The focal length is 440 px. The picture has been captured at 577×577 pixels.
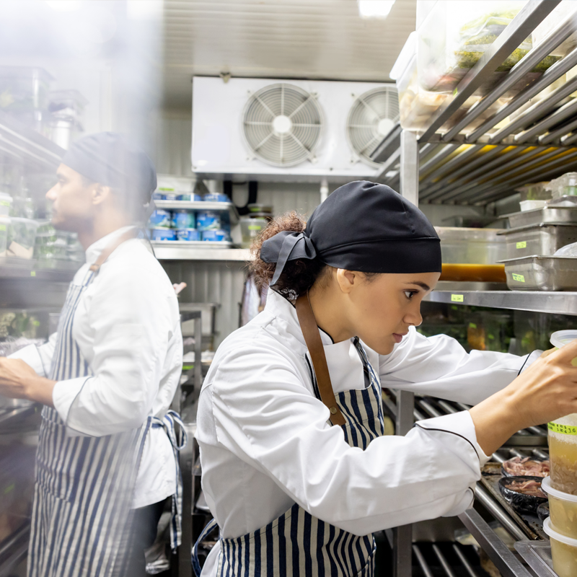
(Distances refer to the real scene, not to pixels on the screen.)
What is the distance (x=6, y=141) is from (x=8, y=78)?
0.36ft

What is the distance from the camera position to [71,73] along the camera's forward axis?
2.99 ft

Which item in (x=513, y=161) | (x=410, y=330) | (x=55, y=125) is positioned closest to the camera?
(x=55, y=125)

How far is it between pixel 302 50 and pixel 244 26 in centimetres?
38

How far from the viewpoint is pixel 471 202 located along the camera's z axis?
2934mm

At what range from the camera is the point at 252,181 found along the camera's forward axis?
314cm

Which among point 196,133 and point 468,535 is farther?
point 196,133

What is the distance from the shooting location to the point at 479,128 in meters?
1.27

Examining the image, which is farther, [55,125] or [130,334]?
[130,334]

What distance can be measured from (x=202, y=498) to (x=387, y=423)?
96 cm

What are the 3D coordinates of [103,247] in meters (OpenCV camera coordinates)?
(-0.45, -0.10, 1.07)

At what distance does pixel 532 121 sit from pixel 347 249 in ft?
2.50

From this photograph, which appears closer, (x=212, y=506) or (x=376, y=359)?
(x=212, y=506)

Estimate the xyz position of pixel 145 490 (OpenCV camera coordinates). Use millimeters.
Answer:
(-484, 681, 1485)

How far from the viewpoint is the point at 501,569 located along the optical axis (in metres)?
0.93

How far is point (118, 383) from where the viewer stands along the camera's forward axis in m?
1.16

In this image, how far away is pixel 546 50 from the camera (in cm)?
83

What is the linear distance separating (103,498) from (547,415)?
1.08m

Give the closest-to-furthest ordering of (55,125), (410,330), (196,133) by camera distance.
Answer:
(55,125) < (410,330) < (196,133)

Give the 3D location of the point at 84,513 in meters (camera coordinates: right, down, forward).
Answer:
(-0.52, 0.57, 1.12)

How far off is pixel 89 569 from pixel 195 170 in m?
2.13

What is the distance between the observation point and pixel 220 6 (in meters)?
2.16

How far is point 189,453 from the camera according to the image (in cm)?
186
